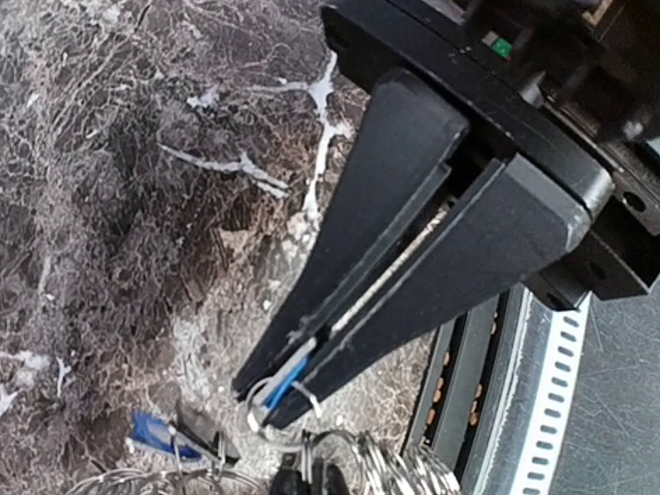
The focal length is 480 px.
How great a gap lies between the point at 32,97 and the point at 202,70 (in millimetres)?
95

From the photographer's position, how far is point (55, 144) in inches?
8.28

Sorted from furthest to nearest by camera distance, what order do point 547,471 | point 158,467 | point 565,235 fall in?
point 547,471 > point 158,467 > point 565,235

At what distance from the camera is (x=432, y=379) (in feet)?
0.867

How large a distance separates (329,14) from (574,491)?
34.5 cm

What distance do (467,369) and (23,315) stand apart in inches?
9.59

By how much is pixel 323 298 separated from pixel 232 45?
21.3 cm

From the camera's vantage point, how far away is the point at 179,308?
0.723 feet

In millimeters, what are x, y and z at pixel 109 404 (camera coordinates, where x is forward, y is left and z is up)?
(199, 101, -74)

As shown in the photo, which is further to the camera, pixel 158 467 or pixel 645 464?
pixel 645 464

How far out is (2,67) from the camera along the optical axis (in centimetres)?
20.4

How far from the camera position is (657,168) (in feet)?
0.272

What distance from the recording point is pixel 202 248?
230 millimetres

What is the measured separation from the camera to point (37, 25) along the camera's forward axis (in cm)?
21.5

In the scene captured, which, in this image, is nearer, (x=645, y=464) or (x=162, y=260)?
(x=162, y=260)

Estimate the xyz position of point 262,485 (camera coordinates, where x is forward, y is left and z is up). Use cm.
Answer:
(21.5, 3.2, -11.8)

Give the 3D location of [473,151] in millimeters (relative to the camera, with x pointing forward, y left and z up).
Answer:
(93, -29, 19)

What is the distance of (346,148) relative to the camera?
27.2 cm

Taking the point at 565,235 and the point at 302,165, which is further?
the point at 302,165

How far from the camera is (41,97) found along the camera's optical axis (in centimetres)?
21.1

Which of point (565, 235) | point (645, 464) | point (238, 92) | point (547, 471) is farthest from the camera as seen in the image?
point (645, 464)

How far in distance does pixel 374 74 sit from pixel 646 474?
0.416 metres
